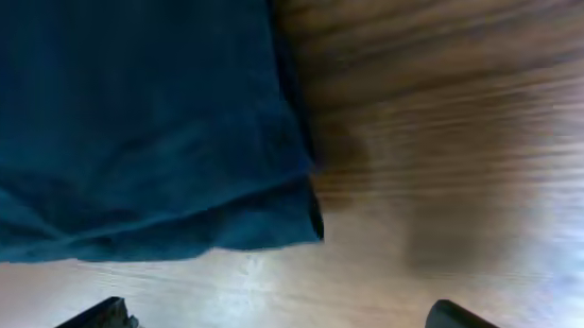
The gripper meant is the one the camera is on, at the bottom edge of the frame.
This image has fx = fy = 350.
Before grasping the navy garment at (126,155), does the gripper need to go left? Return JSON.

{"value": true}

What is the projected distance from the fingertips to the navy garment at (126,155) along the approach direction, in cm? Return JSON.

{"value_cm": 7.0}

